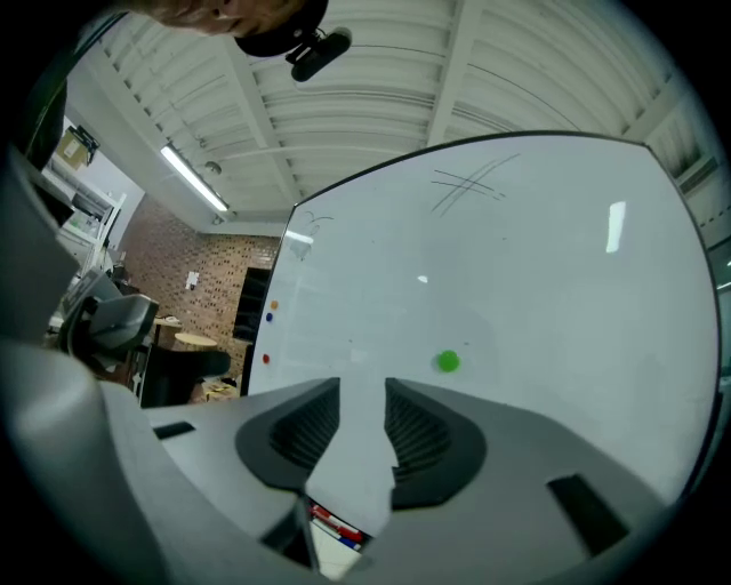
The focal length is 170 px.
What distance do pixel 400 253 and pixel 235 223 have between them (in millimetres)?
3565

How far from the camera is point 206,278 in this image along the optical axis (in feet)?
7.78

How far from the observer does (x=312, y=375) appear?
0.35m

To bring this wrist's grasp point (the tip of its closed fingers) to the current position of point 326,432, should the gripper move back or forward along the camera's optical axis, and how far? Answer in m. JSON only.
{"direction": "back", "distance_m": 0.022}

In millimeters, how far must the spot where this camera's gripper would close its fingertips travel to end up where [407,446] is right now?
53

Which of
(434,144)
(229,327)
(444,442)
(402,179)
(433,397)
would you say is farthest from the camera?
(229,327)

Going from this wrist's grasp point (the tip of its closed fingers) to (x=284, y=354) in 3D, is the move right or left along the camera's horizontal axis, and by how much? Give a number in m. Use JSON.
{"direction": "left", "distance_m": 0.206}

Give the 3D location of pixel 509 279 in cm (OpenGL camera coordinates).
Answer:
(20.7, 1.7, -20.7)

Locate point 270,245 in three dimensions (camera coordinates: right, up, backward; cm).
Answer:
(-152.6, 73.4, -249.6)

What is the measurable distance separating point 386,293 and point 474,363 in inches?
7.12

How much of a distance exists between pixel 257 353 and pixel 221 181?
288.0 centimetres

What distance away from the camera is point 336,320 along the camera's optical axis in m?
0.35

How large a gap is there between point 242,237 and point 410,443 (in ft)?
11.23

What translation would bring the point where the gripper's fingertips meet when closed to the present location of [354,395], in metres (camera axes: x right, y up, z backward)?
(-0.014, -0.135, -0.176)

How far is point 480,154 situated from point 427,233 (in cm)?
23.3

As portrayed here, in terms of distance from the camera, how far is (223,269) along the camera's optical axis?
2404mm

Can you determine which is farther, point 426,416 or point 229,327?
point 229,327

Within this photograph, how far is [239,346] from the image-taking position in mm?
2111

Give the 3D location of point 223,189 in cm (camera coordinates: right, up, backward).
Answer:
(-222.9, 159.6, -200.5)

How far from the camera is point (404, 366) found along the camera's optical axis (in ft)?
0.83

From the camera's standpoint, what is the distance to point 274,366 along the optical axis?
0.43 metres

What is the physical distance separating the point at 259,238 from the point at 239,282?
79.7cm

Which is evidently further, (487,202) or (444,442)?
(487,202)

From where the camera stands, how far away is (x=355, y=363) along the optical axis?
0.985ft

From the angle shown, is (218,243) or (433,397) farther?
(218,243)

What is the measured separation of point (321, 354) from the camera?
13.72 inches

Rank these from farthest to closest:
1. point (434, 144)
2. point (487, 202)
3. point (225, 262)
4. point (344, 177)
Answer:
point (225, 262), point (344, 177), point (434, 144), point (487, 202)
